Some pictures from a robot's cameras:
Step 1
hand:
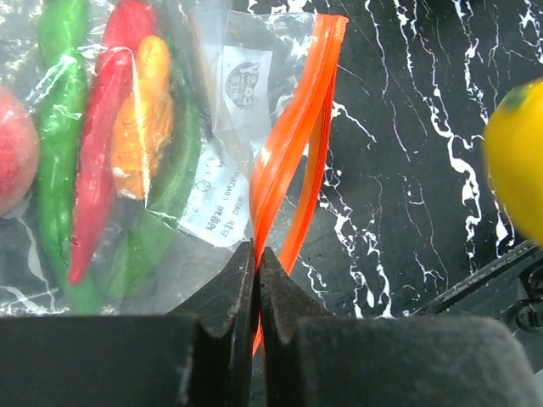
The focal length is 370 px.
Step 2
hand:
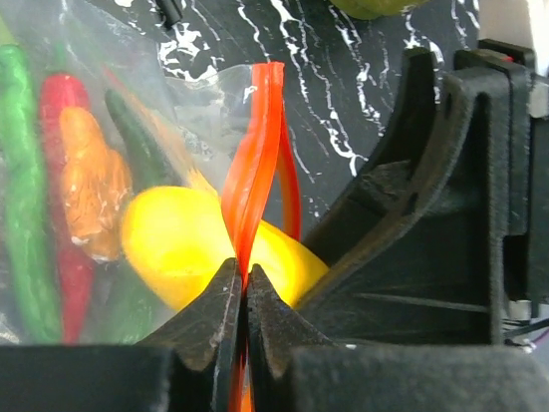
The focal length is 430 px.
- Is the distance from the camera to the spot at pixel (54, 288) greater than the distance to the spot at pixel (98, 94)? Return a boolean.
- false
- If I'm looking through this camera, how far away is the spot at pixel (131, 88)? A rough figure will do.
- around 29 centimeters
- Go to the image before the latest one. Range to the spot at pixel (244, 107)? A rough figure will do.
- around 26 centimeters
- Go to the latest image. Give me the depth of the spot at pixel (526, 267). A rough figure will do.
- around 15 centimeters
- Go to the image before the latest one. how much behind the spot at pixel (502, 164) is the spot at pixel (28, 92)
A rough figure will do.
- around 8 centimeters
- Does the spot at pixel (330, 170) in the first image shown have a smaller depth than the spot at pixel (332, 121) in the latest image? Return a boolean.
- true
